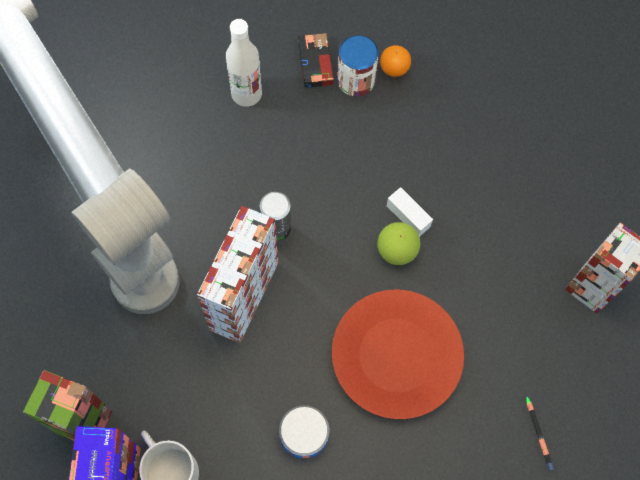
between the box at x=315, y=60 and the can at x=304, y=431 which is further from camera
the box
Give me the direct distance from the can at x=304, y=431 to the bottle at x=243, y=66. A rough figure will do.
0.7 m
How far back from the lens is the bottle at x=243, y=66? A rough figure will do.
1.7 m
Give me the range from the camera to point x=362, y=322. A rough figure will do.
1.7 m
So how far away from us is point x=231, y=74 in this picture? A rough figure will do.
1.7 m
